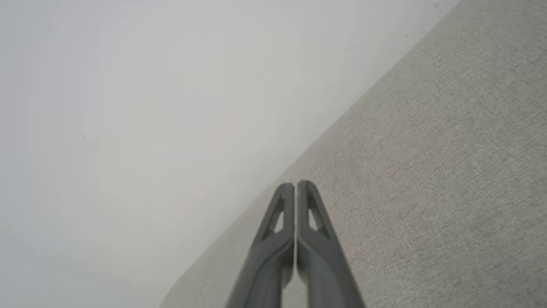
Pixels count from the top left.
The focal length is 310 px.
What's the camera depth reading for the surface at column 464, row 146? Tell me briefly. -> Around 8.8 inches.
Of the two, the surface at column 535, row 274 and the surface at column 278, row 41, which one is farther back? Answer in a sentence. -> The surface at column 278, row 41 is more distant.
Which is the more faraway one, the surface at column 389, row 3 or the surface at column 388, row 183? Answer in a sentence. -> That's the surface at column 389, row 3.
